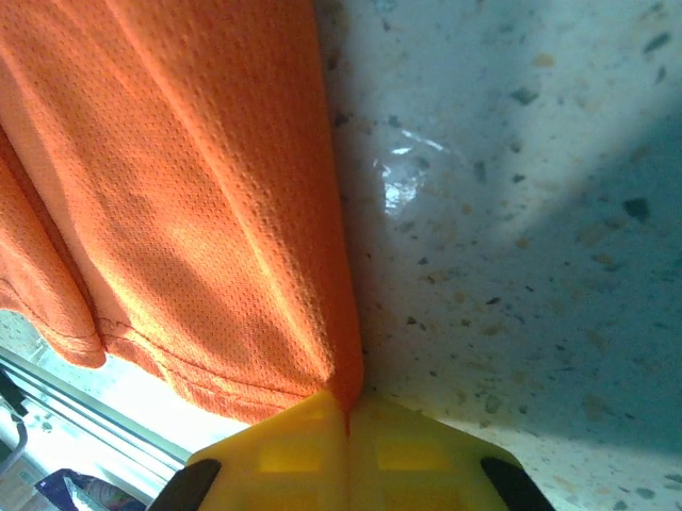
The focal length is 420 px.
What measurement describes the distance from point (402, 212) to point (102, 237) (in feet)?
0.237

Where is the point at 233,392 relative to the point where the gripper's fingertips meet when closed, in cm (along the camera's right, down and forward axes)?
(-2.9, -0.1, 1.3)

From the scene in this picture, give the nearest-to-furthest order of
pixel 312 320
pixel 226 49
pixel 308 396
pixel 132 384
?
1. pixel 226 49
2. pixel 312 320
3. pixel 308 396
4. pixel 132 384

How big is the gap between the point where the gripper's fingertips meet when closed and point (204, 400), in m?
0.044

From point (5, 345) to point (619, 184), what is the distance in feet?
1.084

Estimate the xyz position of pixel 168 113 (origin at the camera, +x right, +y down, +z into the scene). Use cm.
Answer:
(-2.9, -2.4, 6.8)

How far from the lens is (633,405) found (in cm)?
6.0

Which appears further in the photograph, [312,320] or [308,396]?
[308,396]

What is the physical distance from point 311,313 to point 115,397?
176mm

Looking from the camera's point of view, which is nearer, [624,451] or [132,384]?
[624,451]

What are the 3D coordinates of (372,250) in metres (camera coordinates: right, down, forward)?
(0.005, -0.001, 0.068)

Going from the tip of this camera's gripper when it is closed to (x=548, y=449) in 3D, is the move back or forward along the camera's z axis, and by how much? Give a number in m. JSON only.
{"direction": "back", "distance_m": 0.019}

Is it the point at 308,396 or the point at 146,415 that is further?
the point at 146,415

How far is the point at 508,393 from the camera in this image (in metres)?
0.071

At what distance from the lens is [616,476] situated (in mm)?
69

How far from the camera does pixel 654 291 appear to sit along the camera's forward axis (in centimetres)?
5.0

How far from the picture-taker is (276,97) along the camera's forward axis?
5.3cm

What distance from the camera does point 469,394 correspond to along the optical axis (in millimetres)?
76

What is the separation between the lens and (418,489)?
58 mm

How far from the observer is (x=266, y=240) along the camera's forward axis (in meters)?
0.065

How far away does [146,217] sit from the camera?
8.6 cm

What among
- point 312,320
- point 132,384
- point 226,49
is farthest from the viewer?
point 132,384

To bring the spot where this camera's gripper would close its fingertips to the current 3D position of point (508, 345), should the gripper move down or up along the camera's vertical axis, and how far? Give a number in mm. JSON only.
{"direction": "up", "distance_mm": 21}

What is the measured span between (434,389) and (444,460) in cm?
1.7

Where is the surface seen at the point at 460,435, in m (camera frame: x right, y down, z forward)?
(0.020, 0.030, 0.070)

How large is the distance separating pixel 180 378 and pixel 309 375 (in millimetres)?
45
